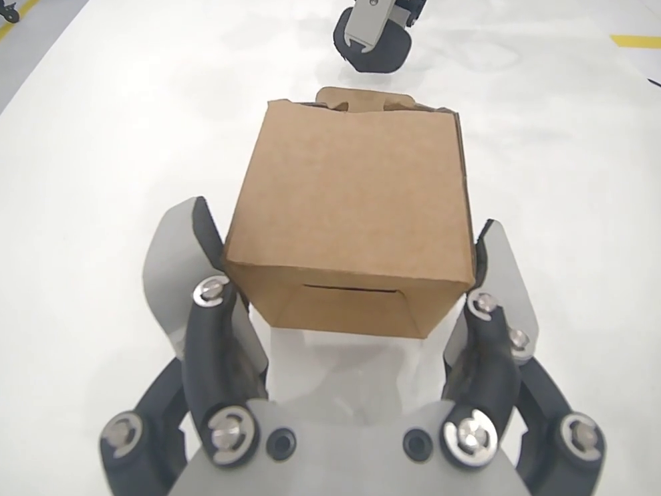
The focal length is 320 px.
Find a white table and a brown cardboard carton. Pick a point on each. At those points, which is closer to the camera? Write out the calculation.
White table: pixel (112, 129), depth ≈ 24.1 cm
Brown cardboard carton: pixel (348, 208), depth ≈ 10.3 cm
Compare the depths: 10.3 < 24.1
Closer to the camera: brown cardboard carton
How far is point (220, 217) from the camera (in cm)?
20.1
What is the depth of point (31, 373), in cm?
14.8
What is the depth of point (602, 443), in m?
0.068
